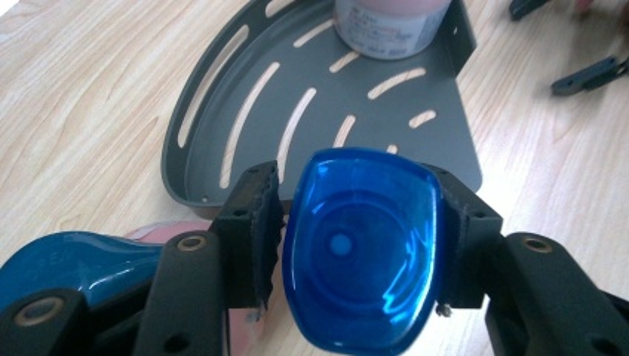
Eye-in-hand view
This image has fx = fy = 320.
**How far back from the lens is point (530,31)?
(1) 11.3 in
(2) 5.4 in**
(1) 11.3 in

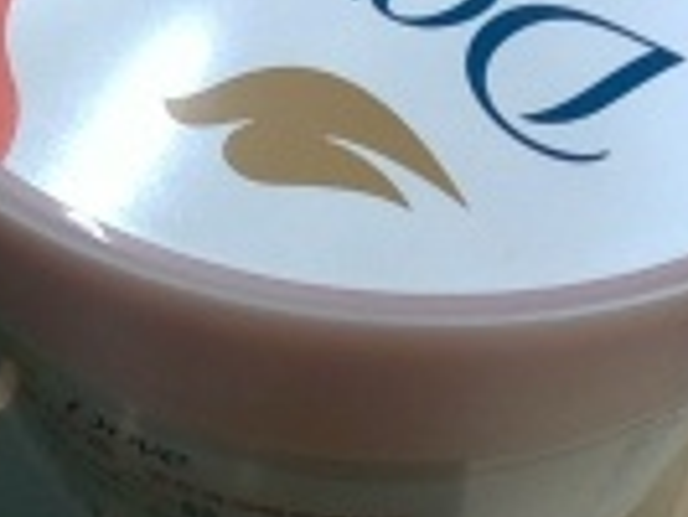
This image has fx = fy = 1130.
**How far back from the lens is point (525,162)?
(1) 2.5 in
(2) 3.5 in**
(1) 2.5 in

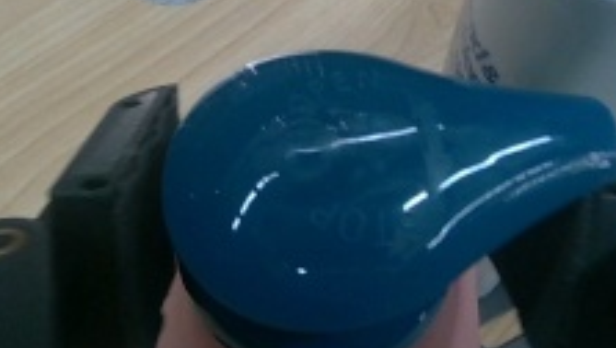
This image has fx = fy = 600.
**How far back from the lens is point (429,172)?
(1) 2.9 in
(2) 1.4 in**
(1) 2.9 in

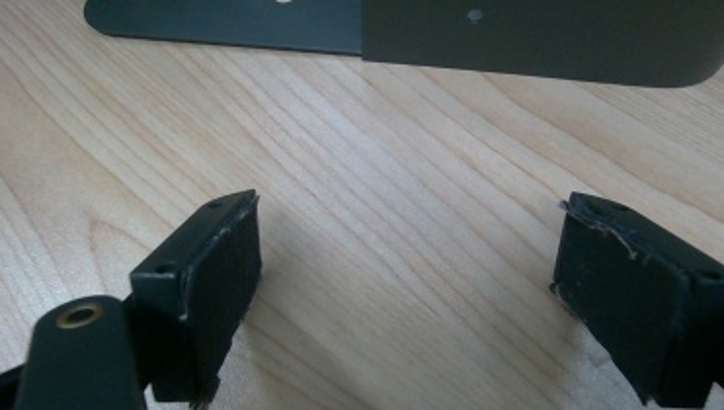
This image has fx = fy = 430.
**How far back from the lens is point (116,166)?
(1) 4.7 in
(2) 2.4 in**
(1) 4.7 in

